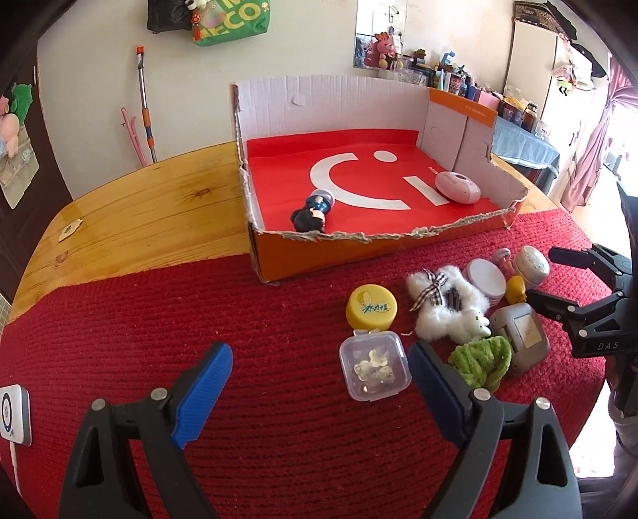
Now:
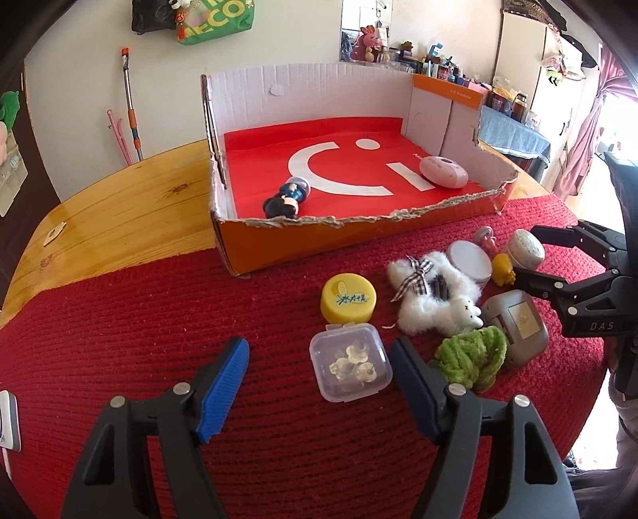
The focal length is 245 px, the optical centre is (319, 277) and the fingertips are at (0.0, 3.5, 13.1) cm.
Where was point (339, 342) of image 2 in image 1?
[365, 346]
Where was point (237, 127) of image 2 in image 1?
[259, 135]
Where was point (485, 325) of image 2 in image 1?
[493, 334]
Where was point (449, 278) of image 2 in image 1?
[462, 291]
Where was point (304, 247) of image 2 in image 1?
[331, 259]
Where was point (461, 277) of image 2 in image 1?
[472, 290]
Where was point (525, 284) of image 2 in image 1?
[538, 304]
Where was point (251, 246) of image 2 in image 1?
[284, 257]
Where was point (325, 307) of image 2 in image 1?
[352, 315]
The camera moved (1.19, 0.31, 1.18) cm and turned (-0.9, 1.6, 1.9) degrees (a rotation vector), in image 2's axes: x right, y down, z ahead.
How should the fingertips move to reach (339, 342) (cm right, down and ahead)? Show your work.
Same point in image 1: (365, 346)
Lens distortion: too large to triangulate
Depth by eye ≈ 10.9 cm
Right of the camera = (x − centre x) × depth ÷ focal length = (339 − 319) × 10.9 ÷ 245 = 0.9 cm
Down from the camera = (y − centre y) × depth ÷ focal length = (342 − 277) × 10.9 ÷ 245 = 2.9 cm
Offset = (right, down, depth) − fingertips = (0.9, 2.9, 10.9) − (0.0, 3.5, 13.1) = (0.9, -0.6, -2.2) cm
Is that point where the fingertips would close? maybe
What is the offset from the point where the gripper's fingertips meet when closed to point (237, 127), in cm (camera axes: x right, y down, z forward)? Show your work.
Same point in image 1: (259, 135)
Lens distortion: too large to triangulate
Depth by eye ≈ 24.0 cm
Right of the camera ≈ -9.8 cm
Down from the camera ≈ -17.7 cm
Offset = (right, down, depth) − fingertips = (-9.8, -17.7, 24.0) − (0.0, 3.5, 13.1) = (-9.8, -21.2, 10.9) cm
Is that point where the fingertips would close? no
